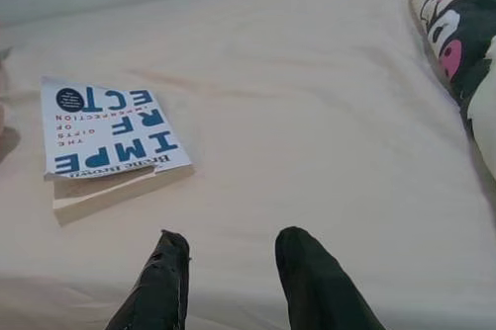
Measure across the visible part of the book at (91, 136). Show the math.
Physical span ≈ 14.5 cm
Edges: (45, 154), (161, 110)
Span in pixels = √((161 - 45)² + (154 - 110)²) = 124 px
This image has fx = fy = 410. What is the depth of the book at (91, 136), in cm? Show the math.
Distance from the camera = focal length · physical span / span in pixels = 410 · 14.5 / 124 = 47.9 cm
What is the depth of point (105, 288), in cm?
33.4
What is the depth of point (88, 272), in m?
0.346
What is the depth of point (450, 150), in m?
0.335
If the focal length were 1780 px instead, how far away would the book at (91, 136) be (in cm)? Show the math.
Distance from the camera = focal length · physical span / span in pixels = 1780 · 14.5 / 124 = 208.1 cm
